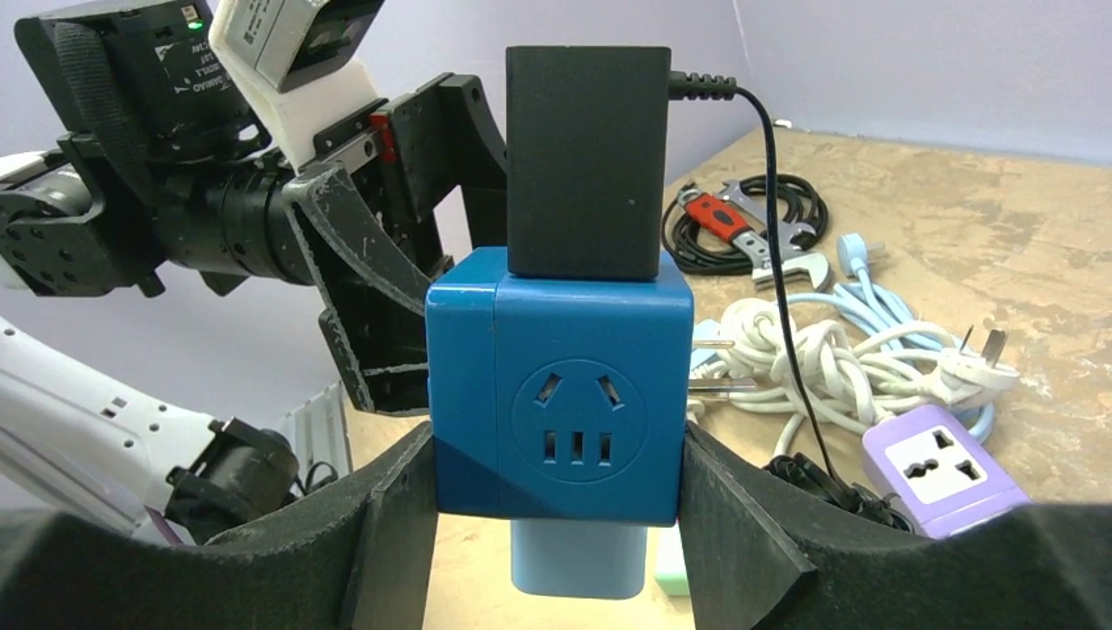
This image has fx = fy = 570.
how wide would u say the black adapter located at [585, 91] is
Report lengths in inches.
1.3

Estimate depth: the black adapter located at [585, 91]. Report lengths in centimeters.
12.1

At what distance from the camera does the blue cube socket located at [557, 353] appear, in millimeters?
122

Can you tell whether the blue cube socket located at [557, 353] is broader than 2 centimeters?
yes

